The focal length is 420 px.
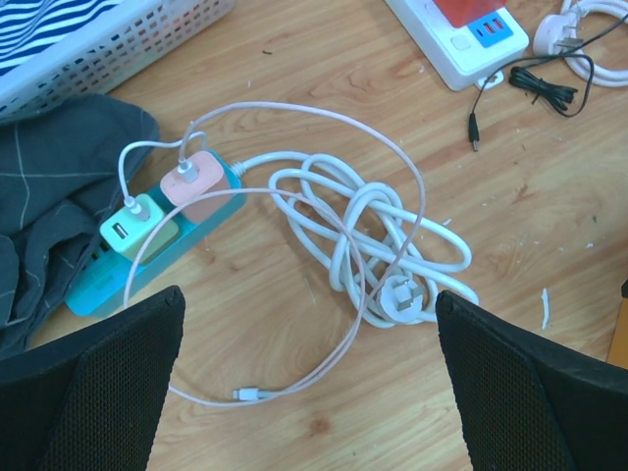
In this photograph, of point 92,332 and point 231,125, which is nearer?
point 92,332

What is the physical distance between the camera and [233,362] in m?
0.331

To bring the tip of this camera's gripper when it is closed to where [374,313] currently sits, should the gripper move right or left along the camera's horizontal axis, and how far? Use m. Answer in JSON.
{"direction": "right", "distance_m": 0.050}

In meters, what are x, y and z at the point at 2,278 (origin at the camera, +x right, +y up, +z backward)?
(-0.232, -0.032, -0.310)

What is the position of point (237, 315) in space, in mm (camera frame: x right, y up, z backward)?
(-61, -64, -340)

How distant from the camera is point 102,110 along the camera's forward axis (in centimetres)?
33.8

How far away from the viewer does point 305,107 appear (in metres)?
0.372

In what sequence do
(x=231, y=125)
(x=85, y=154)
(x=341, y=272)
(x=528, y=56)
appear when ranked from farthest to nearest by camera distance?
(x=528, y=56) → (x=231, y=125) → (x=85, y=154) → (x=341, y=272)

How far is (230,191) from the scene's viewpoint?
0.285m

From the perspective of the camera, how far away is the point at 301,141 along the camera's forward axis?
38.2 centimetres

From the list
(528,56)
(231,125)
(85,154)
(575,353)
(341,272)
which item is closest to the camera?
(575,353)

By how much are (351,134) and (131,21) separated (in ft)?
0.639

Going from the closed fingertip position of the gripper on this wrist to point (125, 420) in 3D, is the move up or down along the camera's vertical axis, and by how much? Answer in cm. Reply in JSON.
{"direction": "down", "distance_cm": 2.4}

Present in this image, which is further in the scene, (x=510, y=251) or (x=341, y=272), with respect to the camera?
(x=510, y=251)

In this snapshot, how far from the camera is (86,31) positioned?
0.922ft

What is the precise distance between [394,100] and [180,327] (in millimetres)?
320

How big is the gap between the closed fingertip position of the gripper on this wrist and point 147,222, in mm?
171

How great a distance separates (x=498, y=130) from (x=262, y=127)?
0.218 meters

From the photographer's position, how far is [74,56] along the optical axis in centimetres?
30.0

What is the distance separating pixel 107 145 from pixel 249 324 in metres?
0.190

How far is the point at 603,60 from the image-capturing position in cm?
41.6

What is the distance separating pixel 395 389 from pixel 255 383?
110 millimetres

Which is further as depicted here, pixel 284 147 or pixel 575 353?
pixel 284 147

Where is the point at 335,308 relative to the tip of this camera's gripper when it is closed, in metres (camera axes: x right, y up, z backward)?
(0.019, -0.039, -0.196)

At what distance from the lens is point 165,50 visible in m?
0.383

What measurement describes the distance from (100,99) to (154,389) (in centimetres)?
29.3

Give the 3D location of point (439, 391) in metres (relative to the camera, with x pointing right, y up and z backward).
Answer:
(0.098, -0.122, -0.332)
